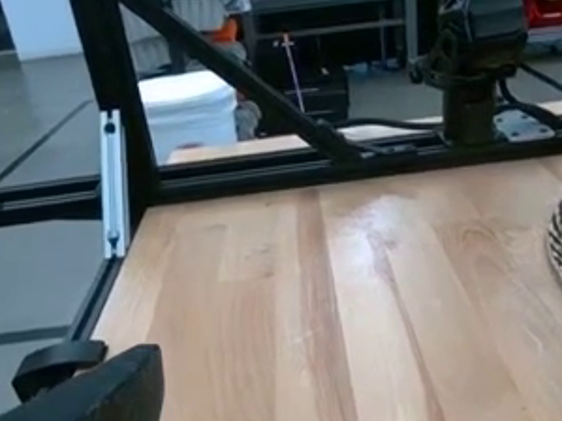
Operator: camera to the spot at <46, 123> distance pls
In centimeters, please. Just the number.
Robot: 418.6
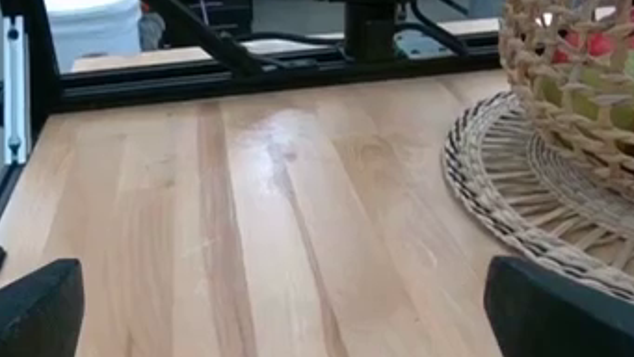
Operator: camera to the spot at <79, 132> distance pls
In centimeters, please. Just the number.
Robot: 56.0
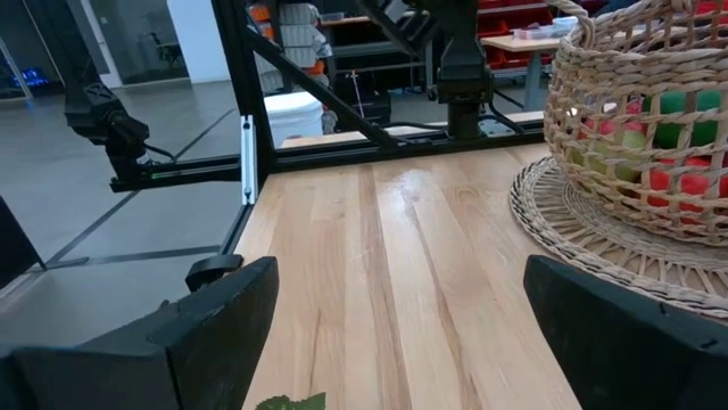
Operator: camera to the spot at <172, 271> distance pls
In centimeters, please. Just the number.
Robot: 182.8
